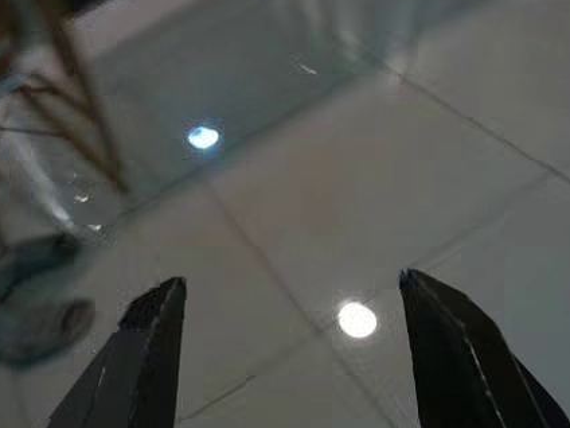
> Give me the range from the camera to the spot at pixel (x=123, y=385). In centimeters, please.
Around 7.6 cm.
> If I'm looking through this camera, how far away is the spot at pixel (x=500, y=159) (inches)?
It's 44.1 in away.
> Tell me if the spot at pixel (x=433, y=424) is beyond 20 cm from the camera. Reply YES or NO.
NO
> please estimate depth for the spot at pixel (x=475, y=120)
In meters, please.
The camera is 1.210 m from the spot at pixel (x=475, y=120).
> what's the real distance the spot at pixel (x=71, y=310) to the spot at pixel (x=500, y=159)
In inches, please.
About 36.6 in apart.
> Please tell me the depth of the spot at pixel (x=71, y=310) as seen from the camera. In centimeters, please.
It's roughly 113.0 cm from the lens.
